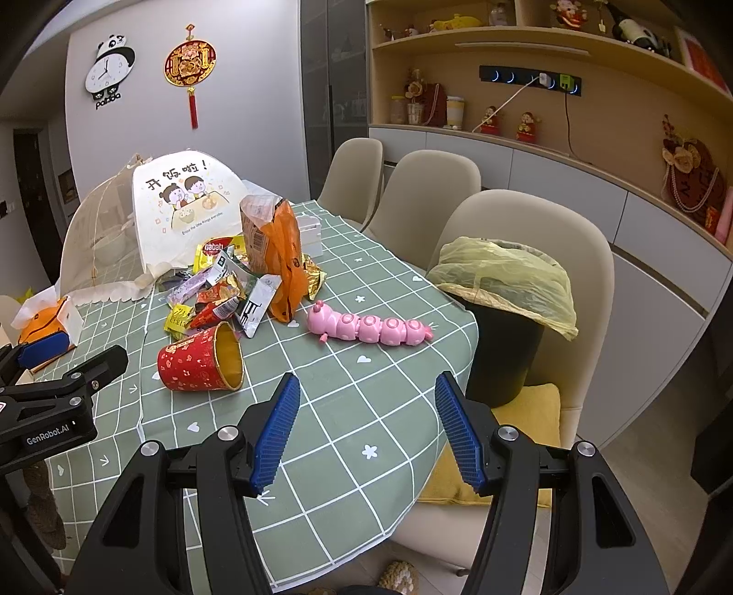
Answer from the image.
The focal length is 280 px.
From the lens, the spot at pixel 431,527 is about 0.389 meters away.
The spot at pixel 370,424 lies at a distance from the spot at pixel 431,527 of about 0.343 meters.
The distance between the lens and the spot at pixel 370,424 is 0.247 meters.
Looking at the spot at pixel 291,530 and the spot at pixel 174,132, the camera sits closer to the spot at pixel 291,530.
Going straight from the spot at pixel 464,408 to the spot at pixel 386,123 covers 1.579 meters.
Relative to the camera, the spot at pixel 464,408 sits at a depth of 0.089 meters.
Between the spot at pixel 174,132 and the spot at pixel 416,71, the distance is 1.583 meters.
